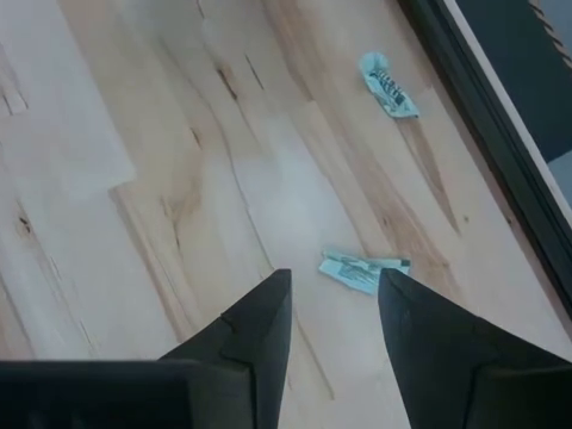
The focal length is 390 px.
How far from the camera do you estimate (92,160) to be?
25.2 cm

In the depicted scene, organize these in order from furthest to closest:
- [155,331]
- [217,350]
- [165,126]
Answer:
[165,126] > [155,331] > [217,350]

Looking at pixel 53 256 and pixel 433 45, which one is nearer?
pixel 53 256

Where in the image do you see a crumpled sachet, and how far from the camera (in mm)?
(387, 87), 268 mm

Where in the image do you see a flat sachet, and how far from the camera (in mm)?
(360, 271), 247 mm

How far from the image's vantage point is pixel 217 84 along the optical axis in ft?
0.880

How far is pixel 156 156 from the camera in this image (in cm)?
25.7

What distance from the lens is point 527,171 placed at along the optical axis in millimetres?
258

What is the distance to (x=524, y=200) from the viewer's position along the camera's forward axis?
0.863 ft

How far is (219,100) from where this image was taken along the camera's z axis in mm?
266

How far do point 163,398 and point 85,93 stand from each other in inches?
10.69

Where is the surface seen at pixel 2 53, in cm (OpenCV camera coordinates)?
(-18.6, -10.6, 25.8)

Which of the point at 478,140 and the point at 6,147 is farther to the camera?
the point at 478,140

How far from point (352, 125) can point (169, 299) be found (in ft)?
0.556

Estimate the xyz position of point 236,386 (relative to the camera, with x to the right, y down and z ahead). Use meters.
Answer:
(-0.006, 0.022, 0.049)

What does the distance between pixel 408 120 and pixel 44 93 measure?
24.8cm

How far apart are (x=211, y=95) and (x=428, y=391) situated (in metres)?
0.238

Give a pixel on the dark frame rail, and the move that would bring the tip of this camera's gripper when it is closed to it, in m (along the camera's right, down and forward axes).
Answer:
(514, 155), offset (0.143, -0.060, 0.151)

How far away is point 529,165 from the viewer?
0.257m

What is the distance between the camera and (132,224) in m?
0.249
